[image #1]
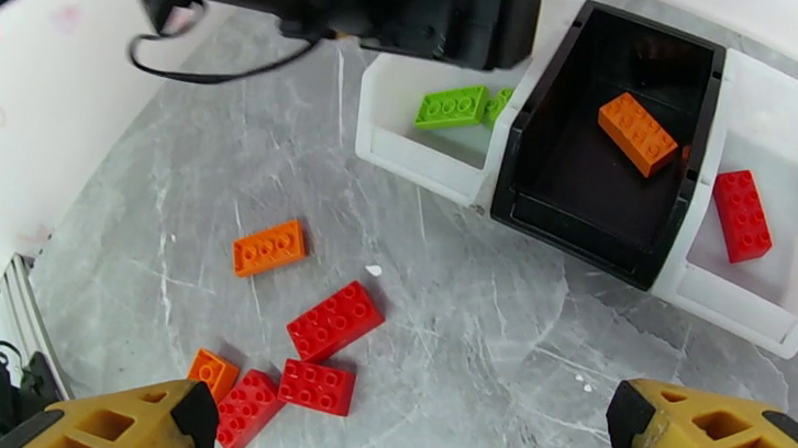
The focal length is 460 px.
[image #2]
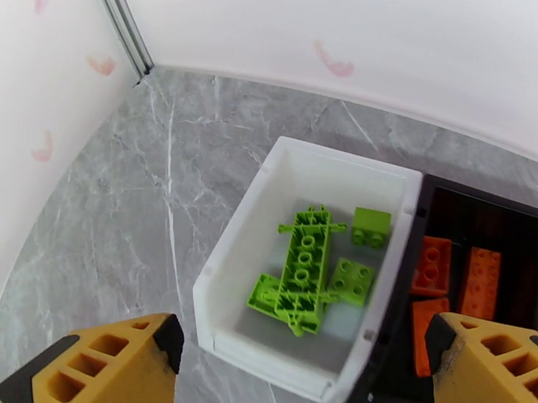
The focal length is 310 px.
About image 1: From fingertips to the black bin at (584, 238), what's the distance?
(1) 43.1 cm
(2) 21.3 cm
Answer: (2)
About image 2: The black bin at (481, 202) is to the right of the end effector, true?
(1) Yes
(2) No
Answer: (1)
